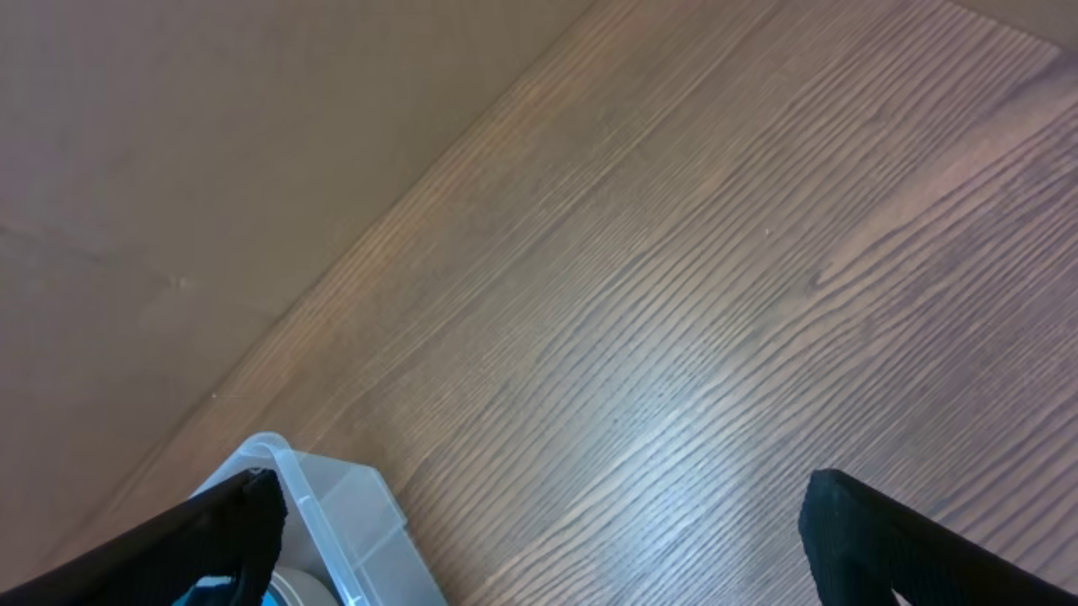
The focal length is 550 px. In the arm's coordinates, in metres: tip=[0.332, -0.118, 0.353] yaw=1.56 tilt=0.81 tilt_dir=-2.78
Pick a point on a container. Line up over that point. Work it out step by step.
Container: at (346, 544)
Going straight down, the gripper lands at: (700, 483)
Gap right in the image ≈ -0.237 m
Gap up in the image ≈ -0.044 m
Image right, in the arm's axes = (cos(yaw), sin(yaw)) = (cos(1.56), sin(1.56)) = (0.011, 1.000)
Image up, in the arm's axes = (-sin(yaw), cos(yaw)) = (-1.000, 0.011)
Move = gap right × image right + gap up × image up = -0.237 × (0.011, 1.000) + (-0.044) × (-1.000, 0.011) = (0.041, -0.237) m
Goal = tip + move = (0.332, -0.118) + (0.041, -0.237) = (0.373, -0.355) m
Distance to move = √(0.041² + (-0.237)²) = 0.241 m
Lined up to begin with (within 0.02 m)? 0.241 ≥ 0.02, so no
